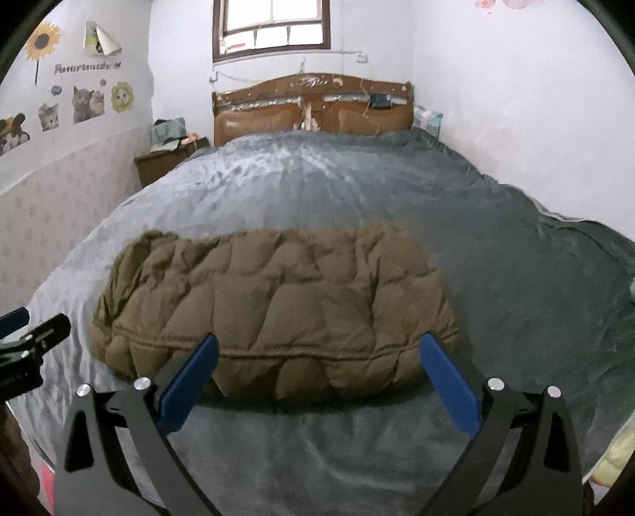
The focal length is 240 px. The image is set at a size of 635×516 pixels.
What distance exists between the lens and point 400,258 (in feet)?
1.062

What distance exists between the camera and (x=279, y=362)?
0.221 metres

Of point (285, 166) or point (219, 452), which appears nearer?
point (219, 452)

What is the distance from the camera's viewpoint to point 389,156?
1.274 metres

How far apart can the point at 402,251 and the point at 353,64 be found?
2.135 meters

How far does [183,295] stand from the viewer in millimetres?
280

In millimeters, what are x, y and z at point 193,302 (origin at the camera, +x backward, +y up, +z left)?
(-265, -50, 150)

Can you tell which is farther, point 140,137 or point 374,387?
point 140,137

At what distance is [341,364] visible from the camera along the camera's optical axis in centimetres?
21.9

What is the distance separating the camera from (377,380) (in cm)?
22.2

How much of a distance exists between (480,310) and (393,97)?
2.109 meters

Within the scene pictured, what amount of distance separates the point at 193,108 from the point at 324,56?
1293 millimetres

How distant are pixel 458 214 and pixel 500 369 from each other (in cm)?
52.9

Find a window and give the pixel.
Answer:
(274,28)

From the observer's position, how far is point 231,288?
0.903 ft

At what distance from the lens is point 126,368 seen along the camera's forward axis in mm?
204

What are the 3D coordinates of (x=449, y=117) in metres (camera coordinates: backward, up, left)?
(-1.282, 0.970, -0.888)

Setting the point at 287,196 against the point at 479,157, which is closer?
the point at 287,196
